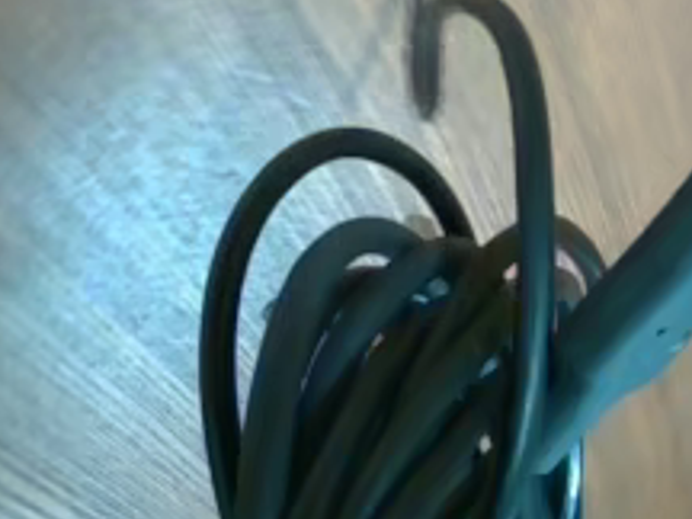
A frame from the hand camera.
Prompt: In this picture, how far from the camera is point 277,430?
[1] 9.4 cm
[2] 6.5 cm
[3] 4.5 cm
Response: 1

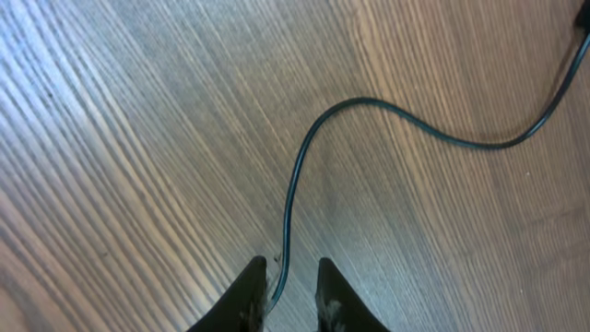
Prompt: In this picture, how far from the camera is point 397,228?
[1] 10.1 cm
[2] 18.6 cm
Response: 2

